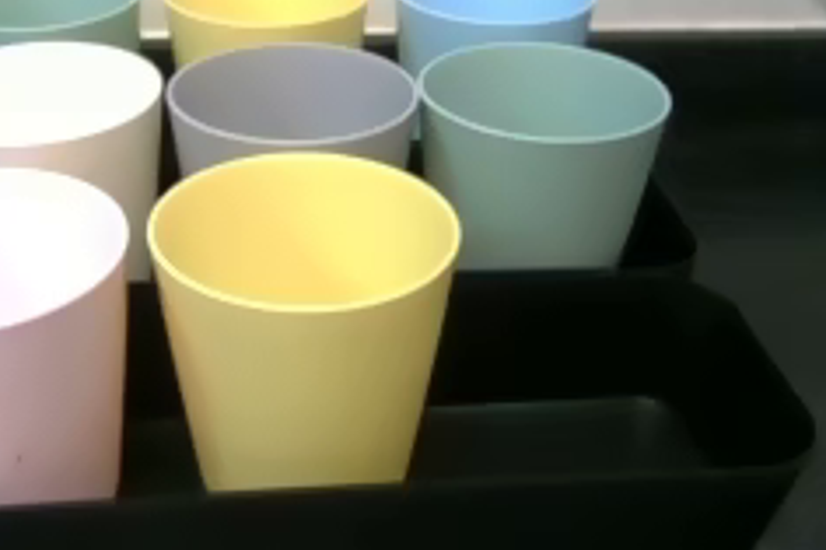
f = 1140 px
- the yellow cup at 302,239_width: 2.5 in
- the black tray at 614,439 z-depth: 13.7 in
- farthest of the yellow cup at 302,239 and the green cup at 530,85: the green cup
